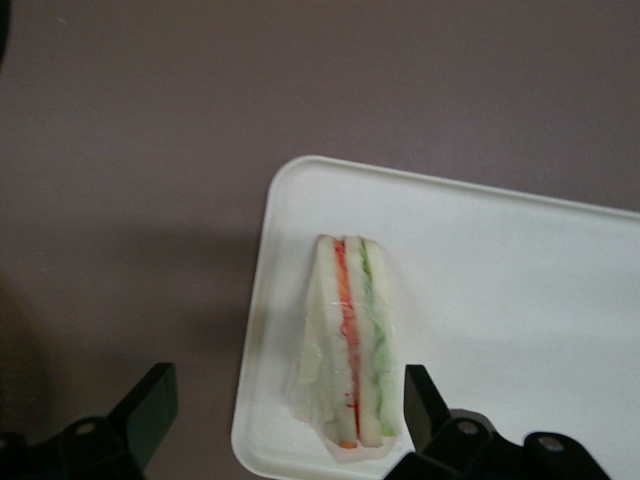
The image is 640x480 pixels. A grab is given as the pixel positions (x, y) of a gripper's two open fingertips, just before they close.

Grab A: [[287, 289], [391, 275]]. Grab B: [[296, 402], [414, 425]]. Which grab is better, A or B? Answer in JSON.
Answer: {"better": "B", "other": "slips"}

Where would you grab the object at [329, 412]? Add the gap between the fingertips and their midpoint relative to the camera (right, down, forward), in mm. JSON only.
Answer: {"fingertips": [[290, 385], [426, 383]], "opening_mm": 86, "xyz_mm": [22, 88, 245]}

